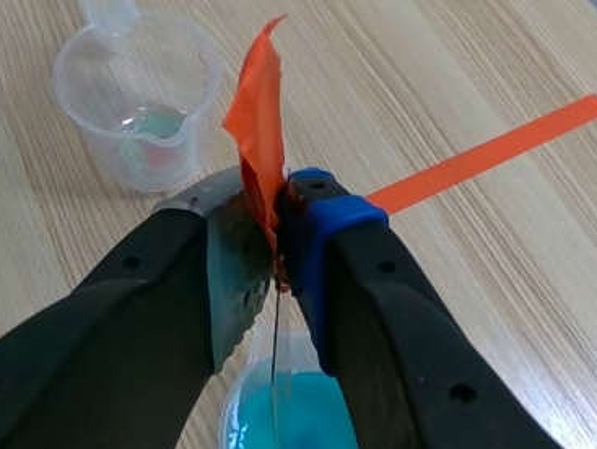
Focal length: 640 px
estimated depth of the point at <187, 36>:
38 centimetres
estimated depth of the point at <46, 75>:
46 centimetres
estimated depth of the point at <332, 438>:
37 centimetres
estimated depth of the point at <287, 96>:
47 centimetres
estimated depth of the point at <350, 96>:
47 centimetres
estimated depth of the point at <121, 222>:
42 centimetres
